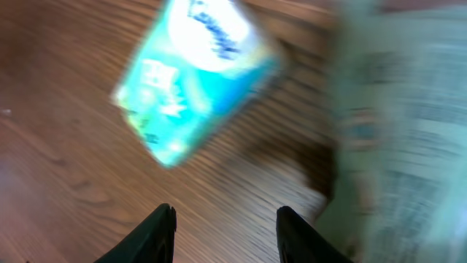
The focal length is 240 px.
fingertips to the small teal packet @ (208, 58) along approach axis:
2.0 cm
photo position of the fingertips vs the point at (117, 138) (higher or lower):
lower
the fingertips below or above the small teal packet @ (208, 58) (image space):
below
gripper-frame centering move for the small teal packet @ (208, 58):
left by 0.9 cm, up by 5.9 cm
